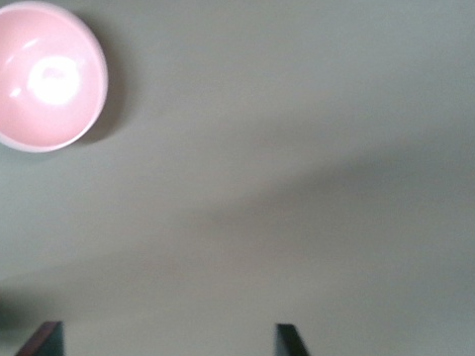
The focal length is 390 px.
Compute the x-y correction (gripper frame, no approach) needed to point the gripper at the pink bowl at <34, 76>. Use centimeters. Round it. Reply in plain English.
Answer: The alignment correction needed for the pink bowl at <34, 76> in the gripper's frame is 16 cm left and 15 cm up.
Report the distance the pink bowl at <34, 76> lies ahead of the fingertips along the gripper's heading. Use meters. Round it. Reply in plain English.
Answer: Projected onto the approach axis, the distance from the fingertips to the pink bowl at <34, 76> comes to 0.26 m.
